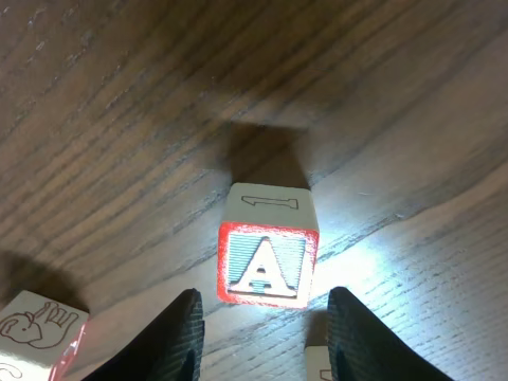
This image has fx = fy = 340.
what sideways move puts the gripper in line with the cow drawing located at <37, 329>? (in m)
left: 0.091

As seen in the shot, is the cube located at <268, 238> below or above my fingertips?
above

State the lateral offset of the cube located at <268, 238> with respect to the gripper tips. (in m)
right: 0.002

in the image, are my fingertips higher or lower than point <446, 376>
higher

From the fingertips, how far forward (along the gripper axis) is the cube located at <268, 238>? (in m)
0.014

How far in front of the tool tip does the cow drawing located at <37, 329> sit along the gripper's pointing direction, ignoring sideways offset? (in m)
0.029

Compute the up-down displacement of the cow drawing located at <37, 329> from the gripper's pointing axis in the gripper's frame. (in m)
down: 0.038

